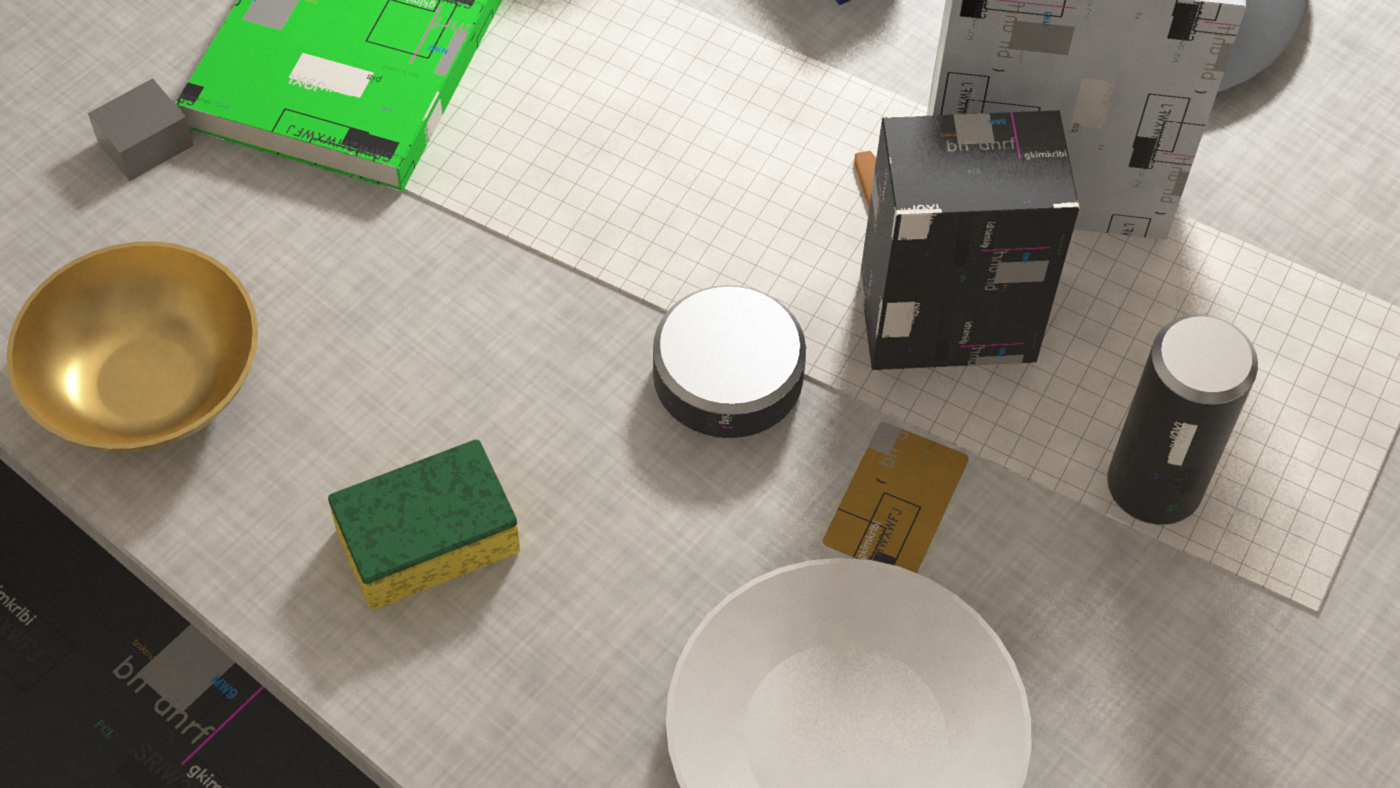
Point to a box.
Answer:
(965,238)

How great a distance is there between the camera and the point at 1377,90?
134.6cm

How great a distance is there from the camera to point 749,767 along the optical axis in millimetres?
1096

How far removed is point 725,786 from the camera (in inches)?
42.59

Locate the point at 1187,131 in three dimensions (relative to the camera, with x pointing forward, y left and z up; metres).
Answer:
(1.193, -0.269, 0.145)

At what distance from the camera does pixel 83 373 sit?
1.213 meters

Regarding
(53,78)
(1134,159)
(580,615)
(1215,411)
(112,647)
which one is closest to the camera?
(1215,411)

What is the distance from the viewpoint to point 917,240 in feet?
3.677

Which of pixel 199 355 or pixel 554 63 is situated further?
pixel 554 63

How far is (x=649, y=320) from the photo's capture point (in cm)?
124.4

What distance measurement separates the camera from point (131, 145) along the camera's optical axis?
127.0 centimetres

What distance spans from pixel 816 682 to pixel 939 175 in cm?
27.0

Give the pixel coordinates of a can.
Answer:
(729, 361)

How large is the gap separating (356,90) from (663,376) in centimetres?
27.9

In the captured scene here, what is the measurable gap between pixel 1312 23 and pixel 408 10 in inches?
22.49

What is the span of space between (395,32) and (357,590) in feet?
1.212

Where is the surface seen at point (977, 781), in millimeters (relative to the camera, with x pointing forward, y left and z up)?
(1085, -139, -195)

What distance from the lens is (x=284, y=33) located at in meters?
1.321

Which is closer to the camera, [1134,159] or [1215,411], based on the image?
[1215,411]
